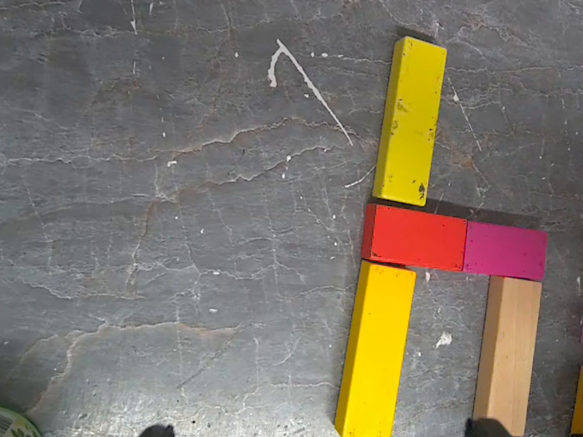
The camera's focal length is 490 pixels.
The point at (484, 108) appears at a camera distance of 30.2 cm.
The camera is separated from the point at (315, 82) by 27.4 cm.
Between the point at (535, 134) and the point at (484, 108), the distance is 4.2 cm.
